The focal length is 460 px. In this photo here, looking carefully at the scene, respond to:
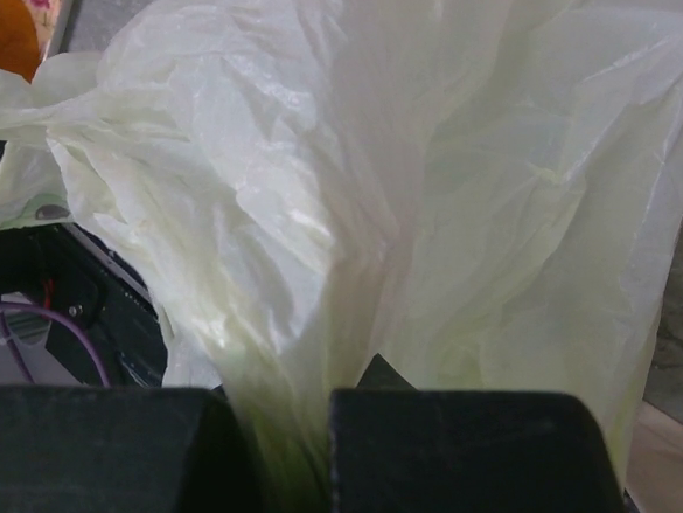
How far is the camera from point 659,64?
8.94 inches

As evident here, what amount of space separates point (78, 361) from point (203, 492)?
1.701ft

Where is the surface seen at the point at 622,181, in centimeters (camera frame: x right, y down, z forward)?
(14.7, -3.9, 23.6)

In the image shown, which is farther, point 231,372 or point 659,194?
point 659,194

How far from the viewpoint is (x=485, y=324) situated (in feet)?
0.859

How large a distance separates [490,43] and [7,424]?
26.6 cm

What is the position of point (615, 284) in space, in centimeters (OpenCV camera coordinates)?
(14.4, 1.5, 23.7)

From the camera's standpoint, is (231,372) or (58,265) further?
(58,265)

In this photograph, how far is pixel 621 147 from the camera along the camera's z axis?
23.6 centimetres

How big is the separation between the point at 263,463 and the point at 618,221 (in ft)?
0.797

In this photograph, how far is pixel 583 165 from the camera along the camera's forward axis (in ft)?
0.800

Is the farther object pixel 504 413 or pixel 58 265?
pixel 58 265

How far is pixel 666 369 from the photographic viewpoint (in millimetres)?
261

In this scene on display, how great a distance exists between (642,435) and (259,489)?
0.291 metres

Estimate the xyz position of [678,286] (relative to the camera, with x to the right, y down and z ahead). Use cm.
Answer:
(19.1, 1.7, 25.4)

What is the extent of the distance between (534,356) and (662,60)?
0.548 ft

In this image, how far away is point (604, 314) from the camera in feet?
0.787

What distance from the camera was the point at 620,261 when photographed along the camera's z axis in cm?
23.6

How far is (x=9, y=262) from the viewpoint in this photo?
434 millimetres

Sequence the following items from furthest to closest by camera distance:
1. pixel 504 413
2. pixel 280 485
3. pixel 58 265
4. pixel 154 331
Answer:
1. pixel 58 265
2. pixel 154 331
3. pixel 280 485
4. pixel 504 413

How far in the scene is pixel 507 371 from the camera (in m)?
0.256

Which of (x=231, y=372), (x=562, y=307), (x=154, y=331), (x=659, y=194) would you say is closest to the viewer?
(x=231, y=372)

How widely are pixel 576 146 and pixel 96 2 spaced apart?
0.420 metres
